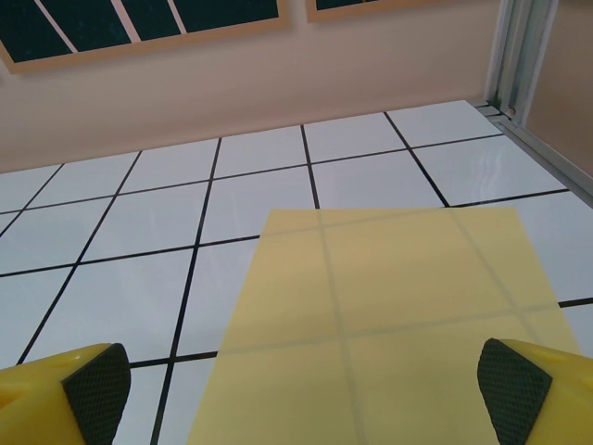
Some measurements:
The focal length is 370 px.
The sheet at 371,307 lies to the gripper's right.
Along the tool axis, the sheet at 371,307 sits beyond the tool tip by 11.0cm.
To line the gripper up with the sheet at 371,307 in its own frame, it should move 4.3cm to the right and 7.2cm down.
